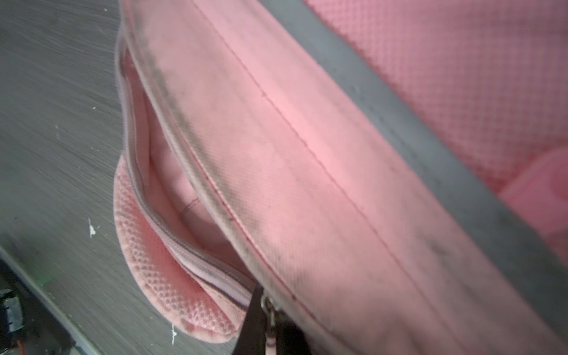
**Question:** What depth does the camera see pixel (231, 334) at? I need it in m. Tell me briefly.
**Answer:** Depth: 0.128 meters.

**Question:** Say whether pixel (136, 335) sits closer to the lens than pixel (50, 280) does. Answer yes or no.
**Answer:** Yes

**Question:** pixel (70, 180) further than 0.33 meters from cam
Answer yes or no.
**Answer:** No

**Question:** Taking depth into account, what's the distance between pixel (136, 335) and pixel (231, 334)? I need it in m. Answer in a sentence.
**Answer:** I get 0.136 meters.

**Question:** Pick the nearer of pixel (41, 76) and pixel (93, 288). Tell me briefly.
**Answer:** Closer: pixel (93, 288)

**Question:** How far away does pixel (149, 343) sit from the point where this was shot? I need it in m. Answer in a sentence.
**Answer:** Pixel (149, 343) sits about 0.189 meters away.

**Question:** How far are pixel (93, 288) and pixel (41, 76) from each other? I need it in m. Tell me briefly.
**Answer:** Looks like 0.259 meters.

